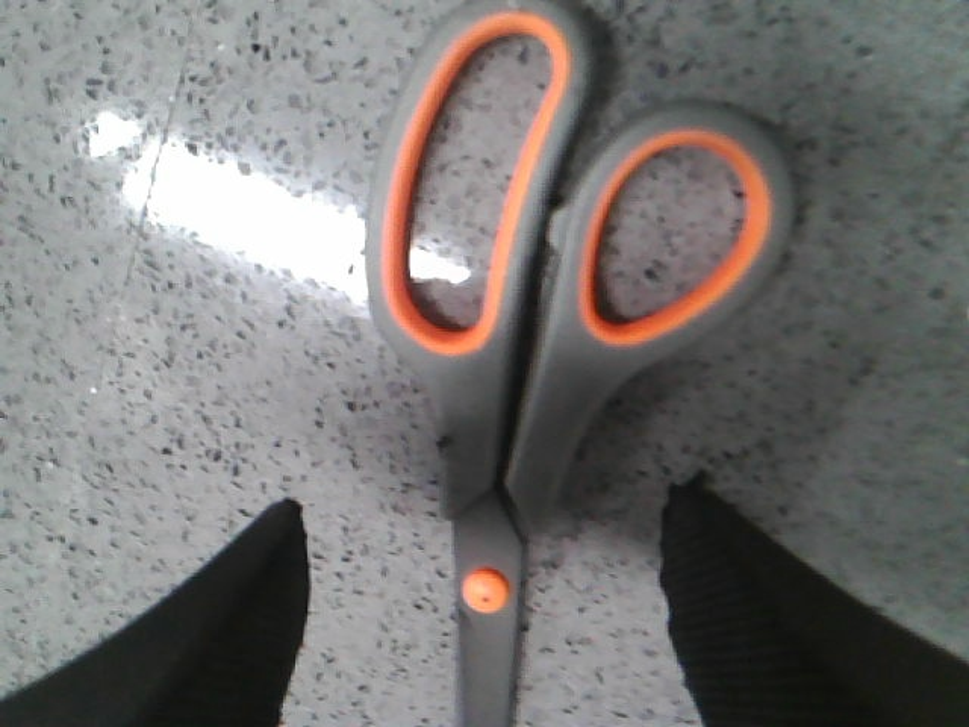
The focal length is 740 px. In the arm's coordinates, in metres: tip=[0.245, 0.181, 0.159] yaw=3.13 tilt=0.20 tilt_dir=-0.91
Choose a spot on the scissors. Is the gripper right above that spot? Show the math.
Scissors: pixel (523, 326)
Spot straight below the gripper: (516, 459)
Offset right in the picture ≈ 0.003 m
Offset up in the picture ≈ 0.029 m
Picture right, in the arm's axes = (cos(yaw), sin(yaw)) = (cos(3.13), sin(3.13)) = (-1.000, 0.012)
Picture up, in the arm's axes = (-sin(yaw), cos(yaw)) = (-0.012, -1.000)
Move = offset right × picture right + offset up × picture up = 0.003 × (-1.000, 0.012) + 0.029 × (-0.012, -1.000) = (-0.003, -0.029) m
New position = tip + move = (0.245, 0.181) + (-0.003, -0.029) = (0.242, 0.152) m
Length of the move = √((-0.003)² + (-0.029)²) = 0.029 m
Lined up (within 0.02 m)? 0.029 ≥ 0.02, so no
